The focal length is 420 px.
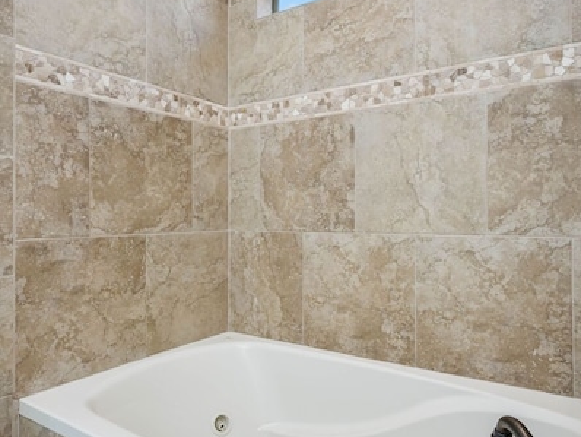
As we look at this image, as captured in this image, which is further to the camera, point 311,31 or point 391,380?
point 311,31

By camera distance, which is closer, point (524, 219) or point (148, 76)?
point (524, 219)

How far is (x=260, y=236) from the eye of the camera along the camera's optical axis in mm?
1980

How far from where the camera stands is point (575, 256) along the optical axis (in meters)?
1.32

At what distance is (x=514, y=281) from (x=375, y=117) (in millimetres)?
768

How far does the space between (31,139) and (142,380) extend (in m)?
0.91

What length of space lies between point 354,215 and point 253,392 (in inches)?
33.3

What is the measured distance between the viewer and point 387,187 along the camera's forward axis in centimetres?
163

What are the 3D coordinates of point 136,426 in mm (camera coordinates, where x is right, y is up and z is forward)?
(-522, -701, 1462)

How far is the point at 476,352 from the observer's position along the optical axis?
1.48m

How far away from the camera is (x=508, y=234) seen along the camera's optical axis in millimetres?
1413

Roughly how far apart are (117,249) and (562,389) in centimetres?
159

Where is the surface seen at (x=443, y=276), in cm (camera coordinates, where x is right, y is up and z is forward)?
(55, -21, 153)

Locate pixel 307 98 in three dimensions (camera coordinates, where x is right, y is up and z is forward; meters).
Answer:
(0.07, 0.52, 1.83)

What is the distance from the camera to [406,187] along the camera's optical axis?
1591 millimetres

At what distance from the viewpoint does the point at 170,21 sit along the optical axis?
1781 millimetres

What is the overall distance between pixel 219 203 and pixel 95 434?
1.14 m

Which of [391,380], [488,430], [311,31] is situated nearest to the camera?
[488,430]

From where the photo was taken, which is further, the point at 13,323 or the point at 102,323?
the point at 102,323

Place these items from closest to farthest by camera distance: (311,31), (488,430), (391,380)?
1. (488,430)
2. (391,380)
3. (311,31)

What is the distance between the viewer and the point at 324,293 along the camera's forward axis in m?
1.80

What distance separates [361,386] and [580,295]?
0.78 meters

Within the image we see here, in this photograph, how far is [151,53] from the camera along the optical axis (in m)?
1.70
